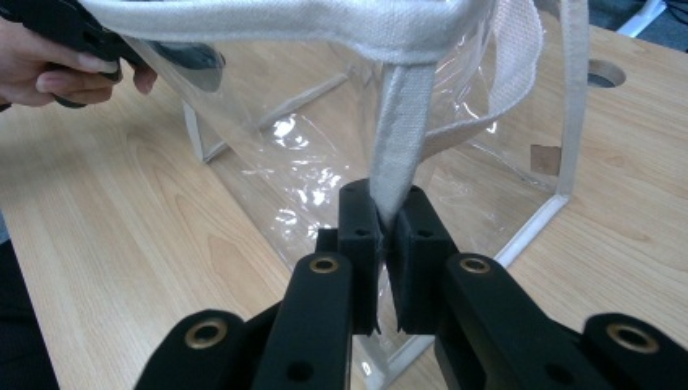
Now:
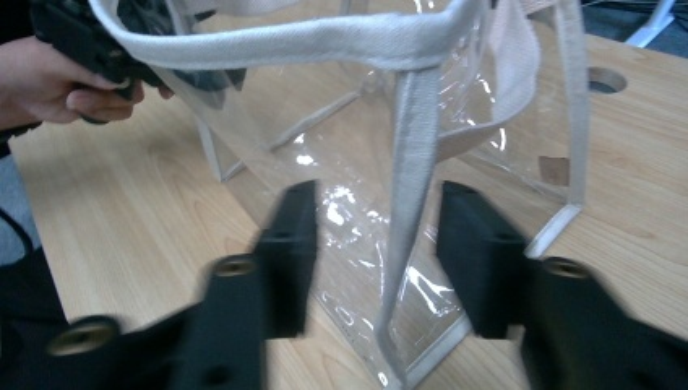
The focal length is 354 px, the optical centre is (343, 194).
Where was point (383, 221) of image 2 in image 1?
hidden
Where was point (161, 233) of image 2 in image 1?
[140, 227]
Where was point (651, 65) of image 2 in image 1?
[650, 59]
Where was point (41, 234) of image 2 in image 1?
[9, 227]
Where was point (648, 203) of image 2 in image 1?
[644, 205]
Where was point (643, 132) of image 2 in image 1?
[641, 129]
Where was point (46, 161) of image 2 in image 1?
[13, 146]
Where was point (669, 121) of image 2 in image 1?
[667, 118]
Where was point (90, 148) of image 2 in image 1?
[62, 133]
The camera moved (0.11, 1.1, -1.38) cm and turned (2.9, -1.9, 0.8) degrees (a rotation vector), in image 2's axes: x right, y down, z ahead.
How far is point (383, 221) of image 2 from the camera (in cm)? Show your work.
Match in image 1: hidden, so can't triangulate
Depth ~ 28.9 cm
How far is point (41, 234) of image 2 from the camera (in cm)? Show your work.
Match in image 1: (9, 227)
Lens distortion: small
Without the rotation = (9, 227) rotated by (-2.9, 1.9, -0.8) degrees = (29, 248)
Parallax in y = 248 - 234 = 14 px
Pixels from centre = 248 - 194 = 54 px
Depth = (focal length * move down - pixels from centre * move ahead) / parallax = (354 * 1.1 - 54 * (-1.38)) / 14 = (389.4 - (-74.52)) / 14 = 463.92 / 14 = 33.1 cm
